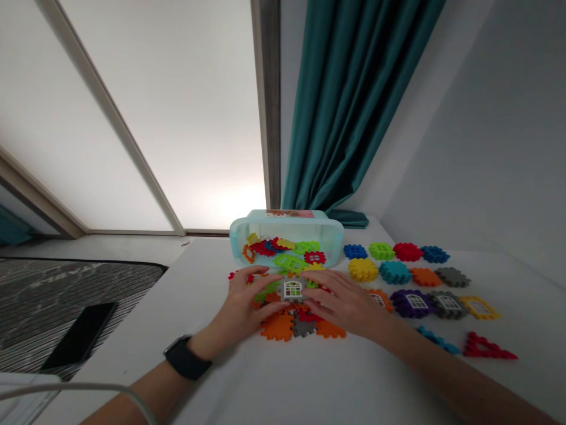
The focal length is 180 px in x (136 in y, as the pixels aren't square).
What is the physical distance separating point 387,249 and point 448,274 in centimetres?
14.2

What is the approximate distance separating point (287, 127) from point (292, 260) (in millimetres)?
784

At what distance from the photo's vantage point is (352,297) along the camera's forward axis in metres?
0.258

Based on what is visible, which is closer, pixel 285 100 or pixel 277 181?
pixel 285 100

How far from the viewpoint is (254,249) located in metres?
0.480

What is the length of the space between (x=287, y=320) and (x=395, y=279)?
0.261m

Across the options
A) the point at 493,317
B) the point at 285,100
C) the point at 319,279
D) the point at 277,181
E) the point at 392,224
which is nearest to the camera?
the point at 319,279

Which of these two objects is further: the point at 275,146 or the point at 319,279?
the point at 275,146

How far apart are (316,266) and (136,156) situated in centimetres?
121.6

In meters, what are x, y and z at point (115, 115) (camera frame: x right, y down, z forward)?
(-0.770, -0.592, 0.868)

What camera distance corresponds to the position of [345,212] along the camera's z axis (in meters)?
1.123

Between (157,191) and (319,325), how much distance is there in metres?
1.364

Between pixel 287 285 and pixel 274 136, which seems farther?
pixel 274 136

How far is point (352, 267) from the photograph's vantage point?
16.70 inches

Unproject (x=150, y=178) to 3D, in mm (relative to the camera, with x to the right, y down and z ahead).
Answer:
(-819, -276, 1163)

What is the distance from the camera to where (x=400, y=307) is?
350 millimetres

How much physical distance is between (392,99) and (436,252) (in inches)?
26.42

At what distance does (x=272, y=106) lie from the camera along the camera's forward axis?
2.550 ft

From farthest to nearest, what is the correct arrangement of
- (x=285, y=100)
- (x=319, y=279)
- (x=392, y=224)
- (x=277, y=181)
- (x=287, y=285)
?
(x=392, y=224) → (x=277, y=181) → (x=285, y=100) → (x=287, y=285) → (x=319, y=279)

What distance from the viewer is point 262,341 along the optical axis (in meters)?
0.309

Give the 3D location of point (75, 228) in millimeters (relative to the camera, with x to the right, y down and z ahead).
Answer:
(-1768, 182, 1625)

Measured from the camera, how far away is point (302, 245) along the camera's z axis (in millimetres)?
521

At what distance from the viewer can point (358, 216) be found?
3.670ft
